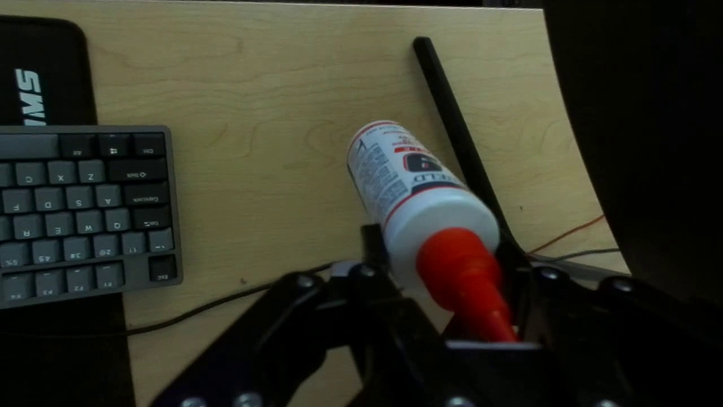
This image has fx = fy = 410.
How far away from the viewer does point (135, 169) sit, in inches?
About 12.7 inches from the camera.
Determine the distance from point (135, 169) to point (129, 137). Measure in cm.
My estimate is 2.5 centimeters.
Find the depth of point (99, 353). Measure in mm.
That's 348 millimeters.
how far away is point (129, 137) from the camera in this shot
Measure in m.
Depth: 0.322 meters.
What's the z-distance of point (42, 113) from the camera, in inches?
Close to 12.5 inches.
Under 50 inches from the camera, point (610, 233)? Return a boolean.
true
